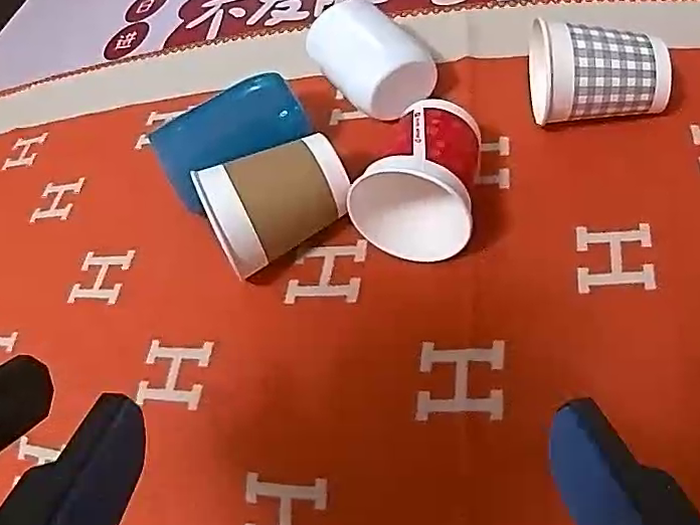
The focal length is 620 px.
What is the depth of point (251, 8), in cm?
59.6
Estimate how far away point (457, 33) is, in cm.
48.6
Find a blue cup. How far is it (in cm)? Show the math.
Position in the image: (230, 132)
Endpoints: (168, 180), (290, 89)
Span in the image = sqrt((290 - 168)^2 + (180 - 89)^2) = 152 px
Real span ≈ 10.4 cm
Distance = focal length * real span / span in the image = 620 * 10.4 / 152 = 42.4 cm
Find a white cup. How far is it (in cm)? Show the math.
Position in the image: (371, 56)
Endpoints: (338, 92), (402, 28)
Span in the image = sqrt((402 - 338)^2 + (92 - 28)^2) = 91 px
Real span ≈ 6.6 cm
Distance = focal length * real span / span in the image = 620 * 6.6 / 91 = 45.0 cm
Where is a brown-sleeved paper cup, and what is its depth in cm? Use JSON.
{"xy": [271, 202], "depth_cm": 36.0}
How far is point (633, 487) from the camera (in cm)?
8.5
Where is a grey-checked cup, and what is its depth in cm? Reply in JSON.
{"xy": [599, 71], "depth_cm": 35.2}
